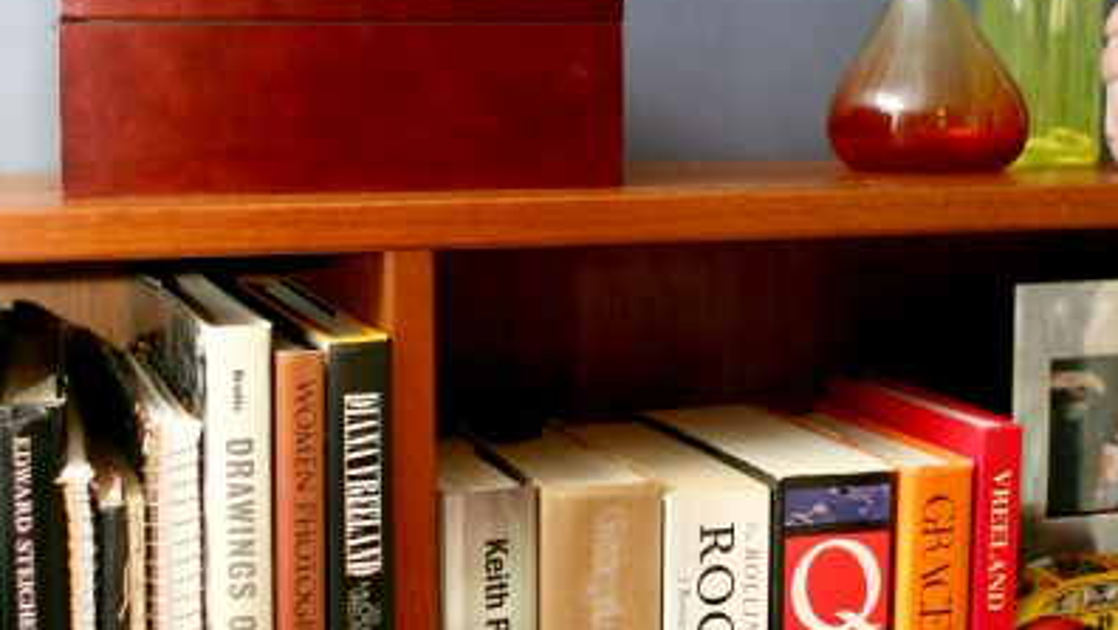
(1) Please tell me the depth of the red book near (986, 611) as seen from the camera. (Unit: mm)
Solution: Around 897 millimetres.
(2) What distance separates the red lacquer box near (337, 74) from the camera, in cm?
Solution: Around 84.9 centimetres.
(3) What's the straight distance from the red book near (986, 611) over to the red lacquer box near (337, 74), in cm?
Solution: Around 38.9 centimetres.
